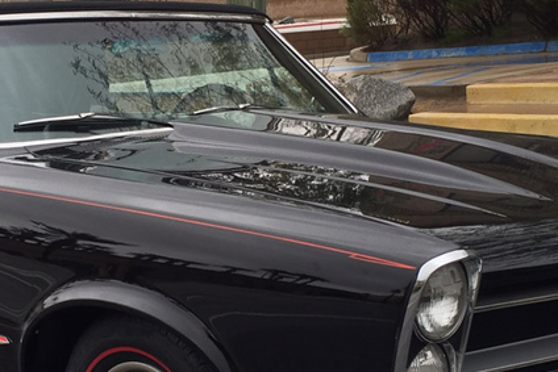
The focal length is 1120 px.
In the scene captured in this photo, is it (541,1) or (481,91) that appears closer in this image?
(481,91)

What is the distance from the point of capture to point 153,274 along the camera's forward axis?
2606mm

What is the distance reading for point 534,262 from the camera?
2435 mm

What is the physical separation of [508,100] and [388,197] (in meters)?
7.31

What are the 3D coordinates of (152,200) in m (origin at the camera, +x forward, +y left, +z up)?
(2.74, 0.31, -0.04)

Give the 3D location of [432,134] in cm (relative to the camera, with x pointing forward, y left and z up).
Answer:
(359, -48, 16)

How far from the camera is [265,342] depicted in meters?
2.42

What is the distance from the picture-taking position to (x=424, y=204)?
2654mm

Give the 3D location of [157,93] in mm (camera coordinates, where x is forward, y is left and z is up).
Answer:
(3755, 409, 309)

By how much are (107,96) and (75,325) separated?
0.97 meters

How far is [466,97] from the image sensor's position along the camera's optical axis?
33.8 feet

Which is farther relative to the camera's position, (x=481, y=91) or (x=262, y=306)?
(x=481, y=91)

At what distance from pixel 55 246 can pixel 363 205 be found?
0.81 metres

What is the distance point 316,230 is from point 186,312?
1.21 feet

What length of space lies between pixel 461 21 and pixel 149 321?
13.3 m

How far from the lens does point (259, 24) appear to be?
4.38 meters

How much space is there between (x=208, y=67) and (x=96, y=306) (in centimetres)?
143

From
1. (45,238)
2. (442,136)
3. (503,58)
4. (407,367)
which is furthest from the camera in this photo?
(503,58)

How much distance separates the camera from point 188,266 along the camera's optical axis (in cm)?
254

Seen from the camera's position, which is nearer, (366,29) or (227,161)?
(227,161)

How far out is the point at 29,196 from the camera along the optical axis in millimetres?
2987

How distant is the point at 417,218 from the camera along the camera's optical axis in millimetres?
2490

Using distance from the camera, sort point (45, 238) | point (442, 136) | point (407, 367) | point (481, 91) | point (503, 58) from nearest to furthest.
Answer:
point (407, 367) → point (45, 238) → point (442, 136) → point (481, 91) → point (503, 58)
